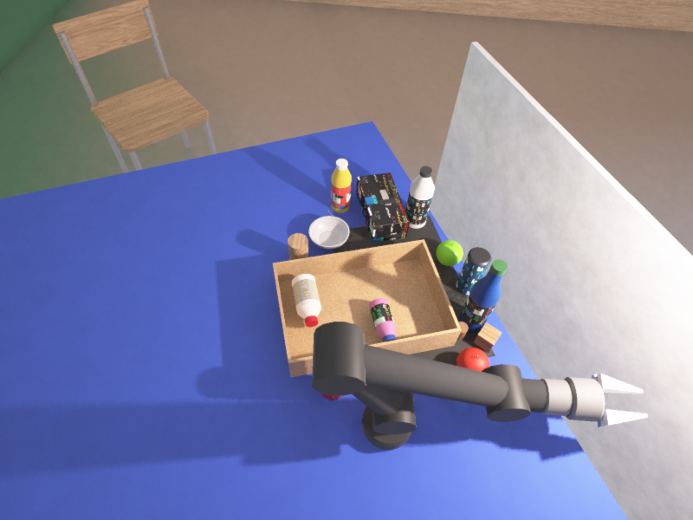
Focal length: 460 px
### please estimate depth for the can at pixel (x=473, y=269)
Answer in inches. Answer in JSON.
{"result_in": 42.1}

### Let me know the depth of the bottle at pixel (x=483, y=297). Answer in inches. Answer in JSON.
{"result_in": 38.7}

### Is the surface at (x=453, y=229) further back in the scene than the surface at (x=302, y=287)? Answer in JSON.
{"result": true}

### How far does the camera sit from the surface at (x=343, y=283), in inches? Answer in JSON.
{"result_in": 45.8}

